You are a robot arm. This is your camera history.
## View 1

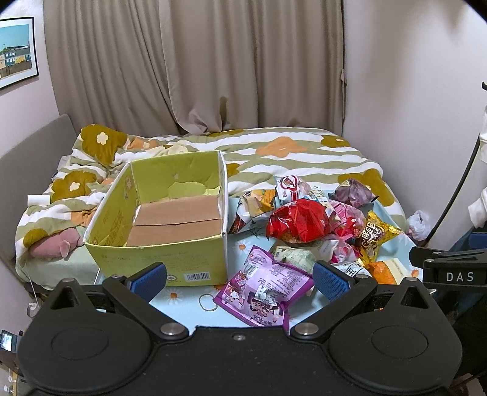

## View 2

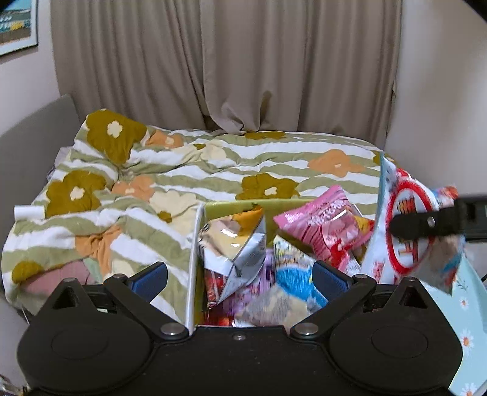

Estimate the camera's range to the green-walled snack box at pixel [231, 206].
12.6 in.
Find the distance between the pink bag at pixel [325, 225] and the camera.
10.5 in.
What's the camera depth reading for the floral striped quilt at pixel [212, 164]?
37.0 in.
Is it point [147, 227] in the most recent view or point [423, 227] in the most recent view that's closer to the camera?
Point [423, 227] in the most recent view.
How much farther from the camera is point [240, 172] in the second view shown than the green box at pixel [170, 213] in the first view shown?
15.1 in.
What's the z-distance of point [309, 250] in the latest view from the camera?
11.0 in.
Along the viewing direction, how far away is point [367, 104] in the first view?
44.8 in.
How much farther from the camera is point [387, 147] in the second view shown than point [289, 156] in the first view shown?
6.7 in.
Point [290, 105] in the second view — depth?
47.3 in.
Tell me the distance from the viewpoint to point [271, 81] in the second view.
41.6 in.
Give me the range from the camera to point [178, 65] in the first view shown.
45.7 in.
